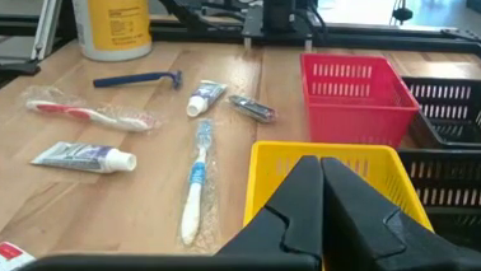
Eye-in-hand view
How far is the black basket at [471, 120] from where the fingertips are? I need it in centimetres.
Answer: My estimate: 43.8 centimetres.
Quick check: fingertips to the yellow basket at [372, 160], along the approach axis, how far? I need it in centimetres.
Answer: 19.7 centimetres forward.
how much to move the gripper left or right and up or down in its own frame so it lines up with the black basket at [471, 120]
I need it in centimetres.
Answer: In gripper coordinates, pointing the fingers straight at the black basket at [471, 120] calls for a shift of 21.0 centimetres to the right and 13.9 centimetres down.
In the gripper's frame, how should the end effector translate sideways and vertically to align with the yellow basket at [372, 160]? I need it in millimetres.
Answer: Shift 58 millimetres to the right and 106 millimetres down.
